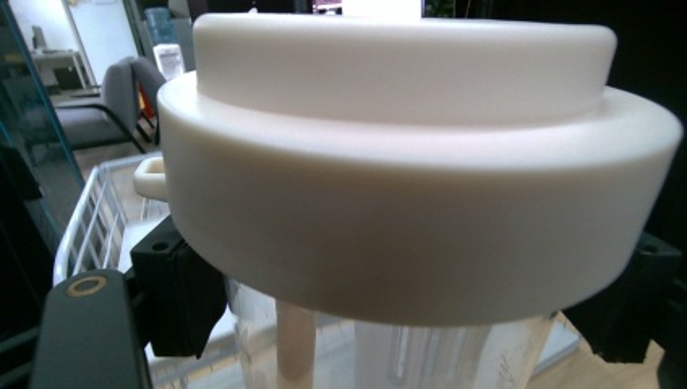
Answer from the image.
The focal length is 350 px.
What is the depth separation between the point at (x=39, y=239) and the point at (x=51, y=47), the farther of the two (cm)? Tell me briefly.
The point at (x=51, y=47) sits deeper in the scene than the point at (x=39, y=239), by 309.8 cm.

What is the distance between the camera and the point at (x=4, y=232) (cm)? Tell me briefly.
In this image, the depth of the point at (x=4, y=232) is roughly 106.4 cm.

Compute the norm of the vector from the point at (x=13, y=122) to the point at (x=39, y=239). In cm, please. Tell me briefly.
The real-world distance between the point at (x=13, y=122) and the point at (x=39, y=239) is approximately 40.3 cm.

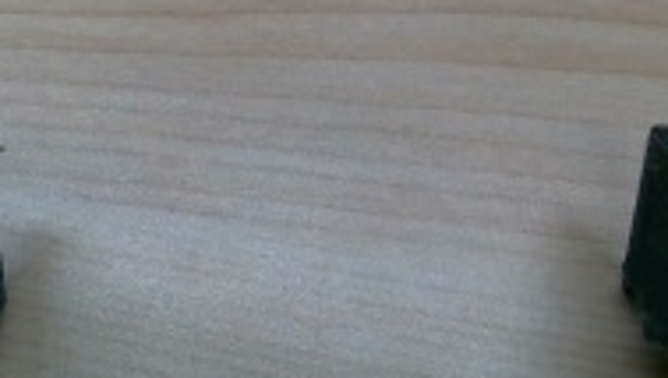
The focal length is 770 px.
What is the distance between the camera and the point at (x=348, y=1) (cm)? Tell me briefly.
In this image, the depth of the point at (x=348, y=1) is roughly 12.4 cm.

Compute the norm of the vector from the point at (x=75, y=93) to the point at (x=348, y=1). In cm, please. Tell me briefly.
The real-world distance between the point at (x=75, y=93) and the point at (x=348, y=1) is approximately 4.6 cm.

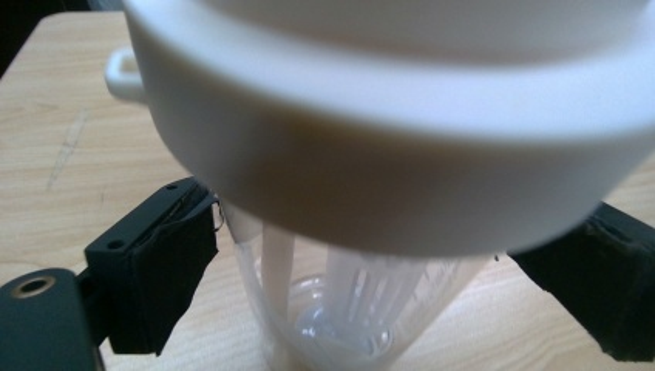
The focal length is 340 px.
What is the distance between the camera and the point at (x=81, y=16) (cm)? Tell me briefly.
In this image, the depth of the point at (x=81, y=16) is roughly 39.0 cm.

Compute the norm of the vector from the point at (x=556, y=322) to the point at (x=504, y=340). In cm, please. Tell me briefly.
The real-world distance between the point at (x=556, y=322) and the point at (x=504, y=340) is approximately 3.6 cm.

